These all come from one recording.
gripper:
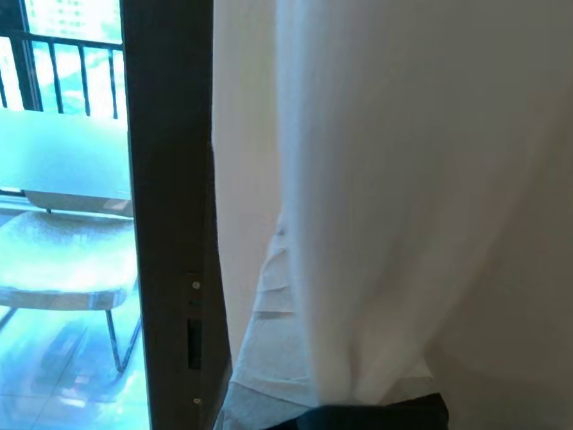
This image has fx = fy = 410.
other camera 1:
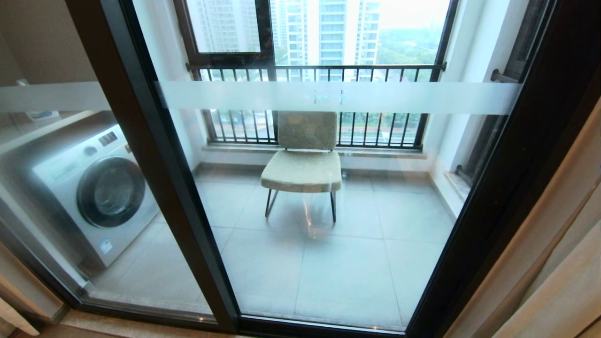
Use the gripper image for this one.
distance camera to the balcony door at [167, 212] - 0.371 m
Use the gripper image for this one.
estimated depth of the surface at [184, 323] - 0.433 m
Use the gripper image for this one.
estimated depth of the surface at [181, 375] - 0.470 m
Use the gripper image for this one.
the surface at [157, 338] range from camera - 0.448 m
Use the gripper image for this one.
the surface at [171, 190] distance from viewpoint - 0.360 m
